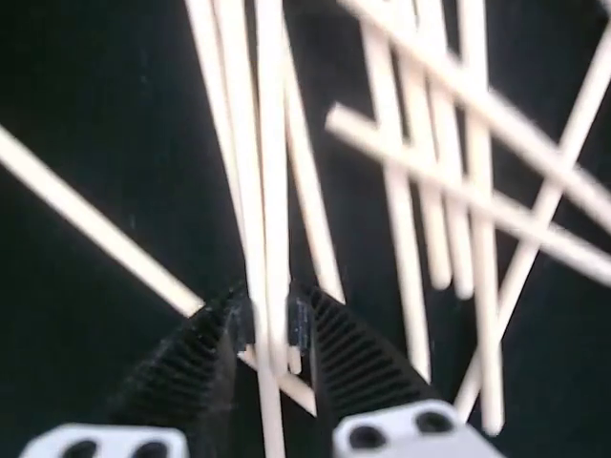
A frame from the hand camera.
**Question:** Estimate the distance between the camera and the light wooden chopsticks located at (270,173).
**Answer:** The depth of the light wooden chopsticks located at (270,173) is 4.3 inches.

**Question:** Estimate the distance between the camera and pixel (173,215).
**Answer:** The depth of pixel (173,215) is 4.4 inches.

**Question:** Estimate the distance between the camera and pixel (556,90).
**Answer:** The depth of pixel (556,90) is 4.4 inches.

**Question:** Estimate the distance between the camera and pixel (505,40).
**Answer:** The depth of pixel (505,40) is 4.1 inches.

